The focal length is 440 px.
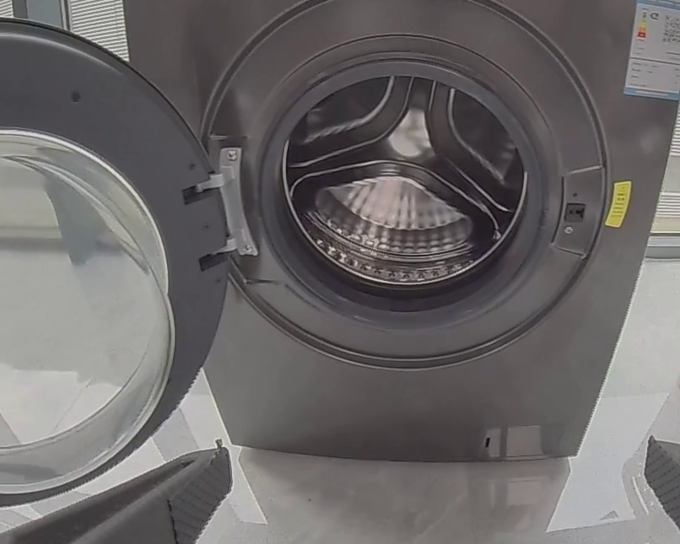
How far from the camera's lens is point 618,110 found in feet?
1.18

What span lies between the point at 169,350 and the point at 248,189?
0.667 ft

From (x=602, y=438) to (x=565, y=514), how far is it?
0.588 feet

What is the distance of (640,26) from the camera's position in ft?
1.02

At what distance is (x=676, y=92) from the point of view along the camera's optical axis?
33.3cm

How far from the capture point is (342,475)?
709 millimetres

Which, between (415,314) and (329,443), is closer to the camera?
(415,314)

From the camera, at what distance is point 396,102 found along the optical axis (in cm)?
66.2

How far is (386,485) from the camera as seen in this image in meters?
0.68

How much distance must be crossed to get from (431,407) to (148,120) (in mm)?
514

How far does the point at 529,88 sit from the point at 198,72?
0.34m

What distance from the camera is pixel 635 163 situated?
0.38 meters

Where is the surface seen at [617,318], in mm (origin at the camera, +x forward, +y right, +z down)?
(488, 352, 66)

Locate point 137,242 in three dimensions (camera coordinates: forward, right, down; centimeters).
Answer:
(35.3, -16.8, -2.2)

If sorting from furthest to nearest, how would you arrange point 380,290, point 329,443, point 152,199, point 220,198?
point 329,443, point 380,290, point 220,198, point 152,199

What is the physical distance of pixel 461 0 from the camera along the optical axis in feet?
1.12

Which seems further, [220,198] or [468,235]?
[468,235]

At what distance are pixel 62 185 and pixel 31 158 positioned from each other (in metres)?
0.03

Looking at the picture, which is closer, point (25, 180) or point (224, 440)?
point (25, 180)

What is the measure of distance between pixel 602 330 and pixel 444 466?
36.0cm

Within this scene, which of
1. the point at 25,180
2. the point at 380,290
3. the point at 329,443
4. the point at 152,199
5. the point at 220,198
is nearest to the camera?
the point at 25,180

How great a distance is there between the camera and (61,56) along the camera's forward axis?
0.30 m

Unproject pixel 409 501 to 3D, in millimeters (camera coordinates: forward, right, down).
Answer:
(653, 99, 368)
